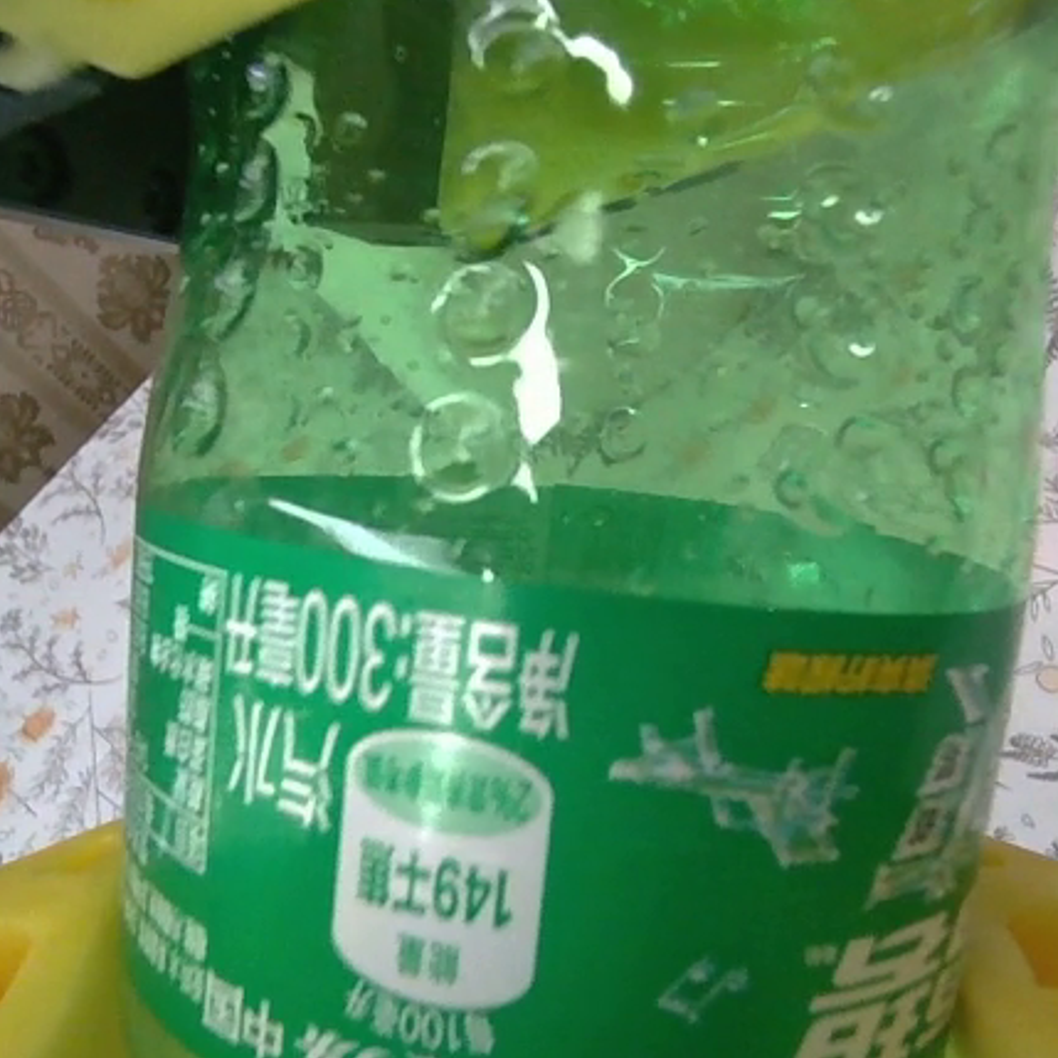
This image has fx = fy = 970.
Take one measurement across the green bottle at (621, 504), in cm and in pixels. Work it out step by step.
Actual span: about 6.1 cm
Edge pixels: (143, 464), (1032, 539)
Apparent span = sqrt((1032 - 143)^2 + (539 - 464)^2) = 892 px
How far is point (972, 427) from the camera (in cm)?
6.1
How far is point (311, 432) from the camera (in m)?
0.060
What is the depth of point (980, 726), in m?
0.060
